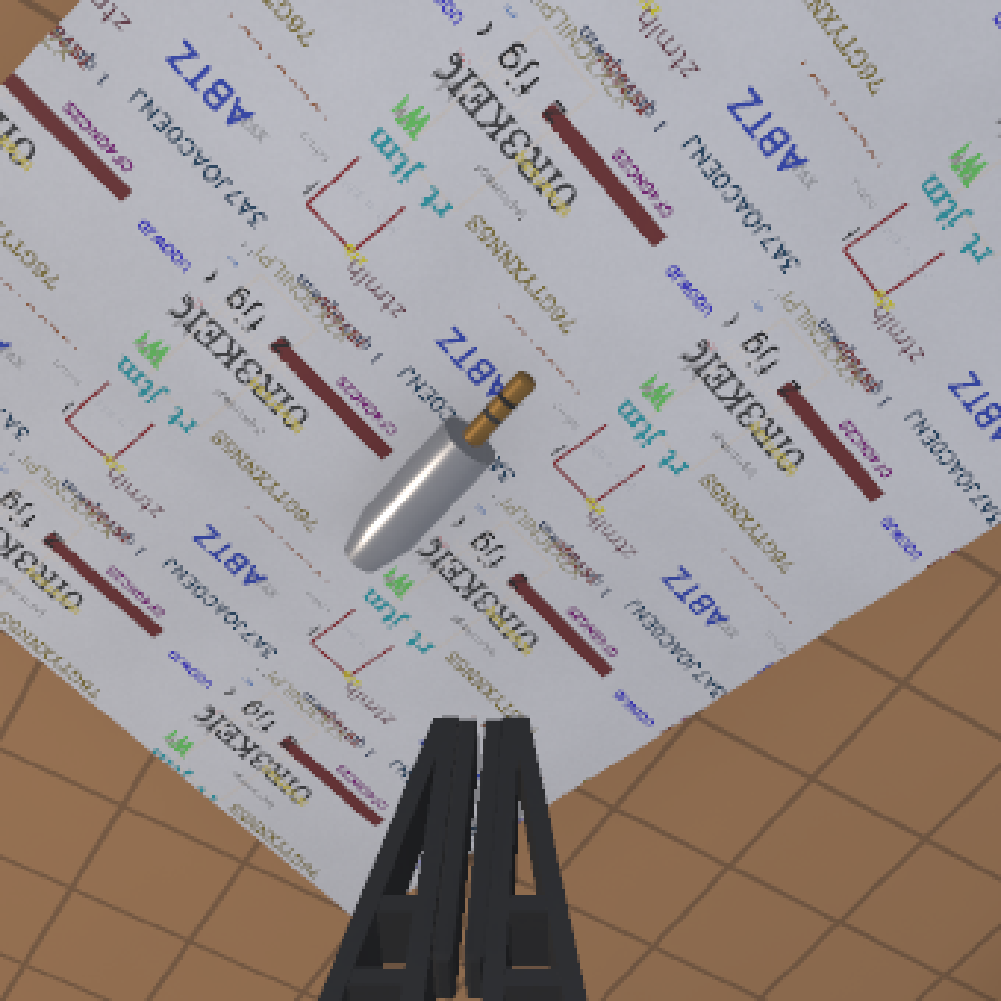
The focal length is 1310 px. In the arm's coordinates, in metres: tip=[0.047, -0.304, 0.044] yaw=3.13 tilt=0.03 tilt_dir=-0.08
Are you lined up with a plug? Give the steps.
Plug: at (431, 481)
Going straight down, the gripper lands at: (527, 395)
Offset right in the image ≈ -0.014 m
Offset up in the image ≈ -0.009 m
Image right, in the arm's axes = (cos(yaw), sin(yaw)) = (cos(3.13), sin(3.13)) = (-1.000, 0.012)
Image up, in the arm's axes = (-sin(yaw), cos(yaw)) = (-0.012, -1.000)
Move = offset right × image right + offset up × image up = -0.014 × (-1.000, 0.012) + (-0.009) × (-0.012, -1.000) = (0.014, 0.009) m
New position = tip + move = (0.047, -0.304) + (0.014, 0.009) = (0.061, -0.295) m
Length of the move = √(0.014² + 0.009²) = 0.017 m
Lined up (within 0.02 m)? 0.017 < 0.02, so yes
